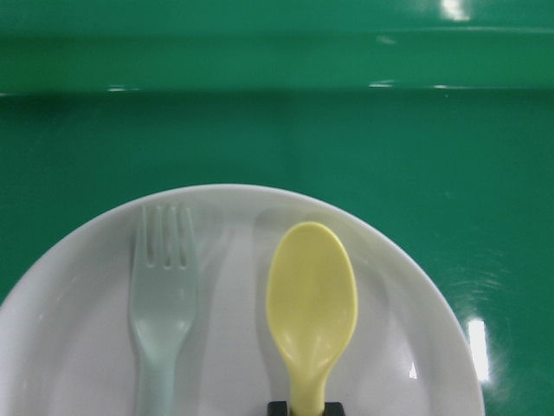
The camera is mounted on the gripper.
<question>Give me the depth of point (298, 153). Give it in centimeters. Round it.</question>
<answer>16 cm.</answer>
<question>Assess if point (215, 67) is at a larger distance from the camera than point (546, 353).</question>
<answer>No.</answer>
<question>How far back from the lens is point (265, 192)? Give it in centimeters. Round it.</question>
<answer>15 cm.</answer>
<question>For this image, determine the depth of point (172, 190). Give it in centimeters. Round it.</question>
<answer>15 cm.</answer>
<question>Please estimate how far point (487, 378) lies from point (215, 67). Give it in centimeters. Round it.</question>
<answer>17 cm.</answer>
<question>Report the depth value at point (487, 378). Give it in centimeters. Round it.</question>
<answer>17 cm.</answer>
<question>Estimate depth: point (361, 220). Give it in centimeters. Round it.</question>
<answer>15 cm.</answer>
